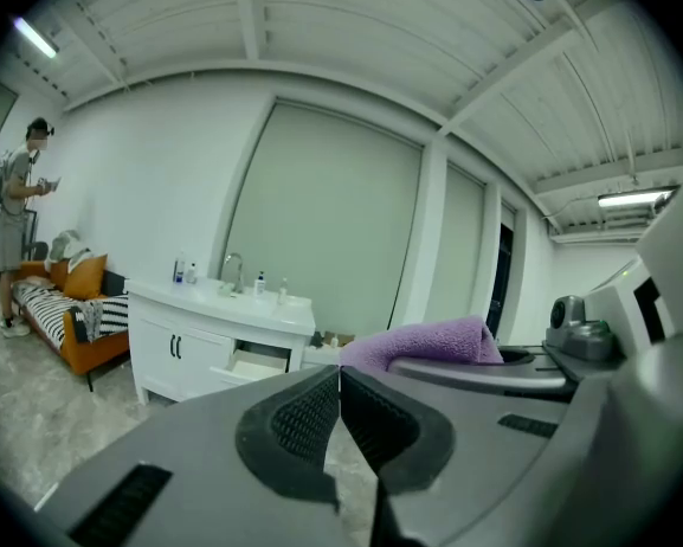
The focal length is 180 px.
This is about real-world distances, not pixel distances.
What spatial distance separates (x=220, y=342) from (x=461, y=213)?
2410mm

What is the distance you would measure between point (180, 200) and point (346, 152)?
142.0 cm

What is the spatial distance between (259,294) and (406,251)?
1312 millimetres

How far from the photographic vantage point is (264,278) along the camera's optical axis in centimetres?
135.1

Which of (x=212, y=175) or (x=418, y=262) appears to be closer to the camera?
(x=212, y=175)

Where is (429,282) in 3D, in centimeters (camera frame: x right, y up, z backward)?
(78.0, -7.6, -150.4)

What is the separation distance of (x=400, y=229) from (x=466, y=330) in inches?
65.25

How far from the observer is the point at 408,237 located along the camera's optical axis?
1.634m

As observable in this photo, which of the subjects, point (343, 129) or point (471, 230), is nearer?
point (343, 129)

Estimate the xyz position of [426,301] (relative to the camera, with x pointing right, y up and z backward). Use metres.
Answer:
(0.763, -0.246, -1.504)

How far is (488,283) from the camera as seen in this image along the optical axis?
1.700 m

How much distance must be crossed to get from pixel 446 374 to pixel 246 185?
64.88 inches

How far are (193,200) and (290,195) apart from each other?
74.5cm

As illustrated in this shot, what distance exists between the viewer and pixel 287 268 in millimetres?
1390

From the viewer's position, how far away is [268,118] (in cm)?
126.8

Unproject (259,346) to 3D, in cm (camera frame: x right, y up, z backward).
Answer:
(-40.8, -36.3, -80.6)

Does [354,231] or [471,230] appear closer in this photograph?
[354,231]

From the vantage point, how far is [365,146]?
1.488 m

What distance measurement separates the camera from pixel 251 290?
44.57 inches

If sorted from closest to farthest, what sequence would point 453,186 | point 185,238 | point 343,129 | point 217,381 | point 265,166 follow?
point 217,381
point 185,238
point 265,166
point 343,129
point 453,186

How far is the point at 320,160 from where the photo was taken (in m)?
1.401

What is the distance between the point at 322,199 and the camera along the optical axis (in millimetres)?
1426

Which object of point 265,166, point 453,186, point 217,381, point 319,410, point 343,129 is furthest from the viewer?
point 453,186
